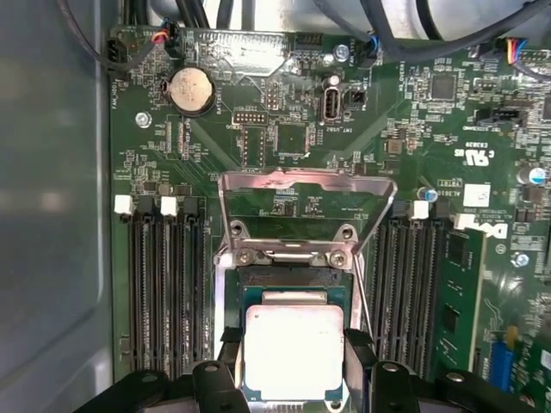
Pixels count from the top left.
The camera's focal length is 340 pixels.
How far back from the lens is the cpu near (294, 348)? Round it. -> 14cm
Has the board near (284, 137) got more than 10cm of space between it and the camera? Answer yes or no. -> yes
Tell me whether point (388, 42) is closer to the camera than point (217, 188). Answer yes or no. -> yes
